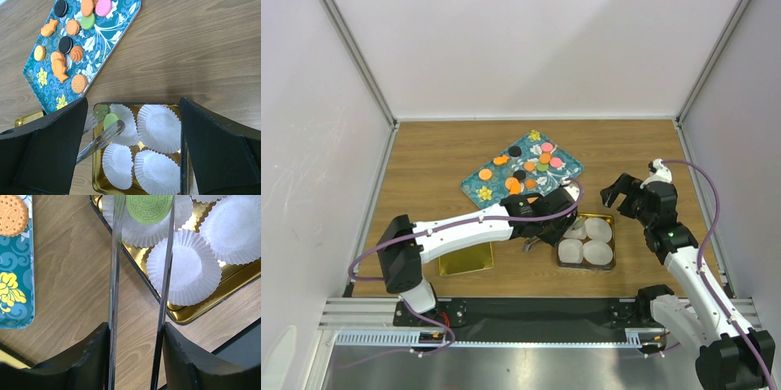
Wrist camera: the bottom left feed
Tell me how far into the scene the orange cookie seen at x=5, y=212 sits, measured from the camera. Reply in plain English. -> Estimated at 9.2 inches.
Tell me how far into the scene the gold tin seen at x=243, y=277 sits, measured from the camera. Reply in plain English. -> Estimated at 9.1 inches.
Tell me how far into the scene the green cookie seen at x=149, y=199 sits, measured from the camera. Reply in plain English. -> Estimated at 7.4 inches.
